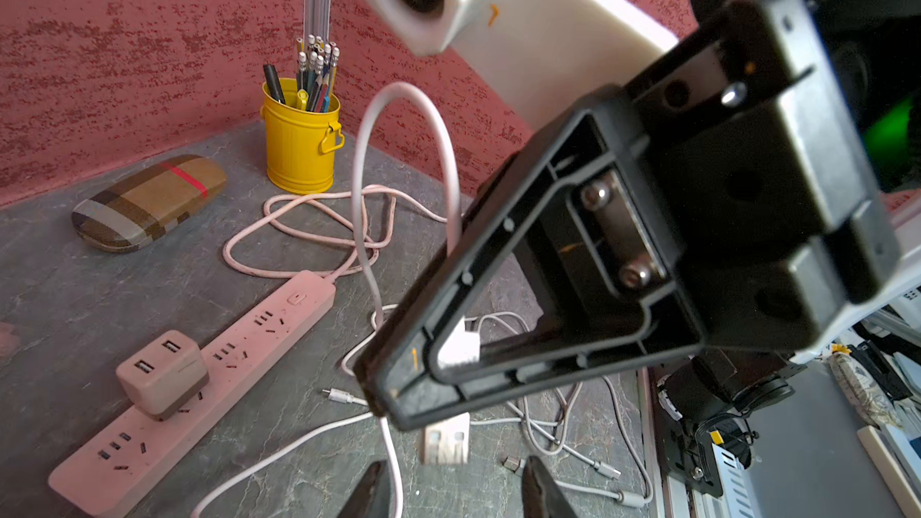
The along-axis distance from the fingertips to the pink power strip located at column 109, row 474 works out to 8 centimetres.
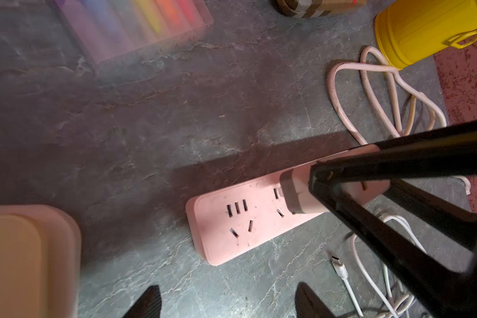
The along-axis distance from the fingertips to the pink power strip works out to 5 centimetres.
